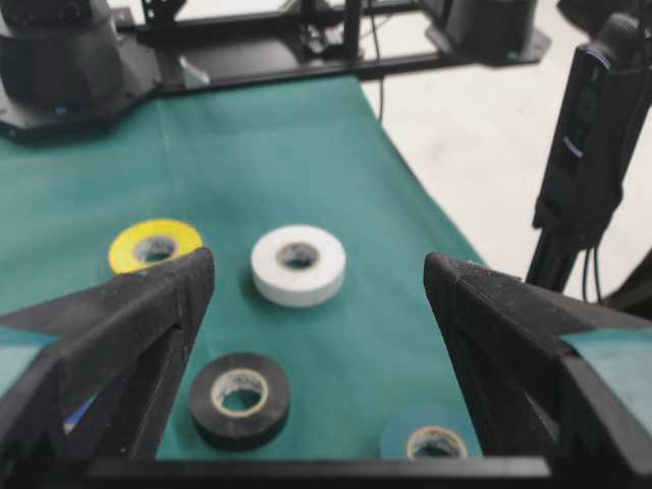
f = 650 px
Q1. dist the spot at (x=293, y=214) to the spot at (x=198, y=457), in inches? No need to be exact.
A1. Straight line: 10 in.

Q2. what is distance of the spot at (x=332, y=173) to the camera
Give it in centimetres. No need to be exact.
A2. 65 cm from the camera.

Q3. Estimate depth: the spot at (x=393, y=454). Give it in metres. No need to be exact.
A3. It's roughly 0.40 m from the lens.

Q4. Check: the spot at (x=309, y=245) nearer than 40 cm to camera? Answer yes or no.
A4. no

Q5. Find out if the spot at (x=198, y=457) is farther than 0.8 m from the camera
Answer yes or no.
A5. no

